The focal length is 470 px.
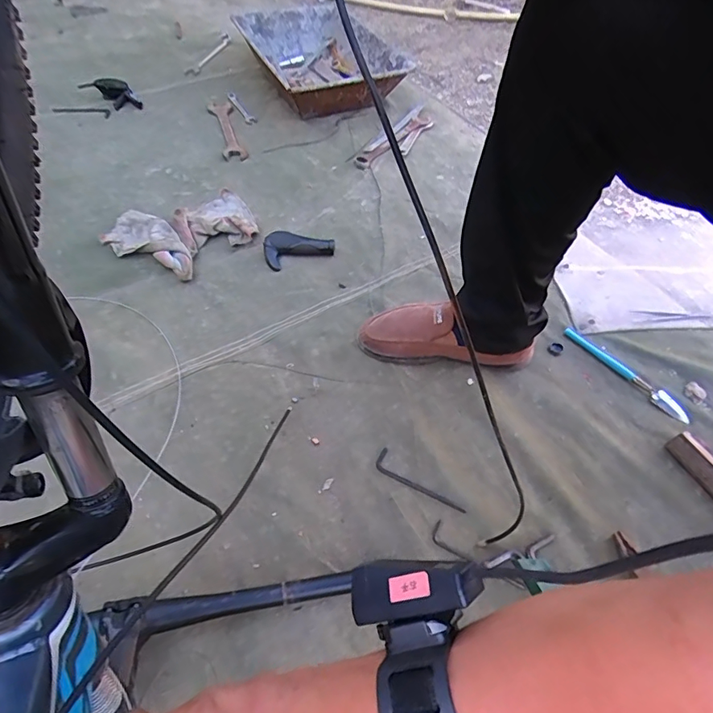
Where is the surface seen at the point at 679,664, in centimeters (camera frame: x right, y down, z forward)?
(13.1, 12.5, 19.0)

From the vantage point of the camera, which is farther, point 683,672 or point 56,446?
point 56,446

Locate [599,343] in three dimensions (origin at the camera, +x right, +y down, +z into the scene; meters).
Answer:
(0.383, -0.021, 0.737)

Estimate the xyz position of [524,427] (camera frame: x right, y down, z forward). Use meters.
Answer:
(0.230, 0.098, 0.642)

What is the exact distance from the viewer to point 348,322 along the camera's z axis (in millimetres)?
744

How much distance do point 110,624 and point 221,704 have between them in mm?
283

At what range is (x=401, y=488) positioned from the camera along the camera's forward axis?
1.917 ft

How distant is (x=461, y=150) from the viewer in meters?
1.062

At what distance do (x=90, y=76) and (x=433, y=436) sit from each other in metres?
1.267

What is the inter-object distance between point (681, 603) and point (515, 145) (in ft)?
1.284

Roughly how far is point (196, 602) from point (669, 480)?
1.940 feet

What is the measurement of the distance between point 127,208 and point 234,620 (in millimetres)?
754

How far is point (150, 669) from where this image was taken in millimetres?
467

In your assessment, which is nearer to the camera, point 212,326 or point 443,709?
point 443,709

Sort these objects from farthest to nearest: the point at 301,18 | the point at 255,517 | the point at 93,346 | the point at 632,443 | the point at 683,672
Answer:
the point at 301,18 → the point at 93,346 → the point at 632,443 → the point at 255,517 → the point at 683,672

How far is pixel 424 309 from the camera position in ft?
2.315

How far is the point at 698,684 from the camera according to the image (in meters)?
0.183

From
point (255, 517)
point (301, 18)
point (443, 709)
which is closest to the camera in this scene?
point (443, 709)

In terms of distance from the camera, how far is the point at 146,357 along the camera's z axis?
700 mm

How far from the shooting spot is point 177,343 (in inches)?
28.35

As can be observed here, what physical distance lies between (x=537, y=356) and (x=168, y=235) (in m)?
0.655

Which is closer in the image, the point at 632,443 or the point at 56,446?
the point at 56,446

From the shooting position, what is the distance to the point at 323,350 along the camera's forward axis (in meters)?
0.714
